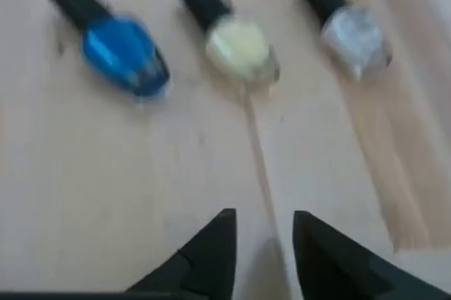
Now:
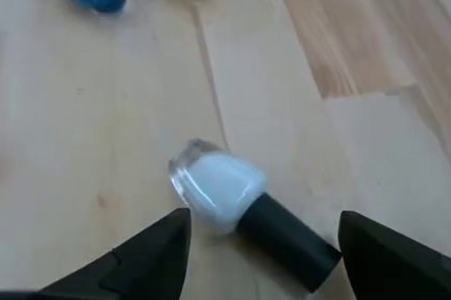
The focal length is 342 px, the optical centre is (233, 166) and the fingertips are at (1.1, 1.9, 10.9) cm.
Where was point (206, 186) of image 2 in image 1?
out of view
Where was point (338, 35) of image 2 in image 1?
[405, 161]
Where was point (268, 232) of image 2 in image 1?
out of view
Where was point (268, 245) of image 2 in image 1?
out of view
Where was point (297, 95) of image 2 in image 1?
[368, 242]
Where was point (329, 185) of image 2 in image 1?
out of view
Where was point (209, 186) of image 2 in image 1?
out of view
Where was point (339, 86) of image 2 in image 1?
[412, 235]
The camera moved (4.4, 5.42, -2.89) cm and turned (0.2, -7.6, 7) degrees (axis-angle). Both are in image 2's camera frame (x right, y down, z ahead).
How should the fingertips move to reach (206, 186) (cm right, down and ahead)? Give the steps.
Match in image 1: out of view, so can't triangulate
Depth ≈ 11.3 cm
Right of the camera = (x − centre x) × depth ÷ focal length = (206 − 233) × 11.3 ÷ 342 = -0.9 cm
Down from the camera = (y − centre y) × depth ÷ focal length = (186 − 166) × 11.3 ÷ 342 = 0.7 cm
From the fingertips = (right, down, depth) − fingertips = (-0.9, 0.7, 11.3) − (1.1, 1.9, 10.9) = (-2.0, -1.2, 0.4) cm
Between the fingers? maybe
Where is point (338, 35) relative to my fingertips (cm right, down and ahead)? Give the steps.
Match in image 1: (405, 161)
Lens distortion: small
With the camera's turn undone = (405, 161) rotated by (-0.2, 7.6, -7) degrees = (464, 136)
Parallax in x = 464 − 338 = 126 px
Pixels from centre = 464 − 233 = 231 px
Depth = (focal length × move right − pixels from centre × move ahead) ÷ parallax = (342 × 4.4 − 231 × (-2.89)) ÷ 126 = (1504.8 − (-667.59)) ÷ 126 = 2172.39 ÷ 126 = 17.2 cm
Right of the camera = (x − centre x) × depth ÷ focal length = (338 − 233) × 17.2 ÷ 342 = 5.3 cm
Down from the camera = (y − centre y) × depth ÷ focal length = (35 − 166) × 17.2 ÷ 342 = -6.6 cm
From the fingertips = (right, down, depth) − fingertips = (5.3, -6.6, 17.2) − (1.1, 1.9, 10.9) = (4.2, -8.5, 6.3) cm
Between the fingers? no
